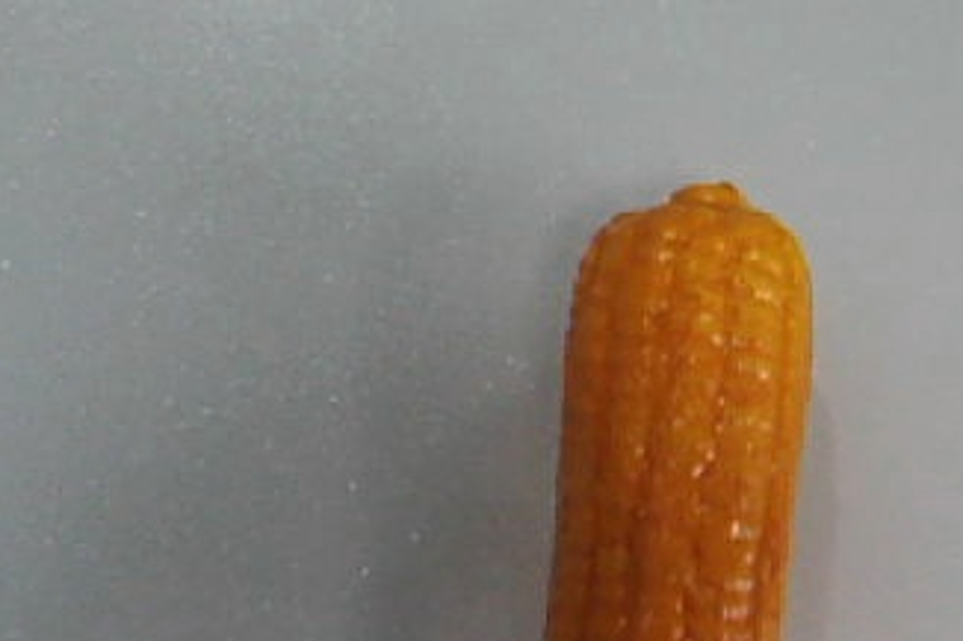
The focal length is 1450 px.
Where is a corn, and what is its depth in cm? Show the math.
Location: (686, 344)
Opposite edges: (550, 595), (780, 611)
Span in the image = sqrt((780 - 550)^2 + (611 - 595)^2) = 231 px
Real span ≈ 3.8 cm
Distance = focal length * real span / span in the image = 1450 * 3.8 / 231 = 23.9 cm
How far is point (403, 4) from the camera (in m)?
0.30
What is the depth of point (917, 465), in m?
0.29
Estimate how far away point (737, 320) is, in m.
0.24
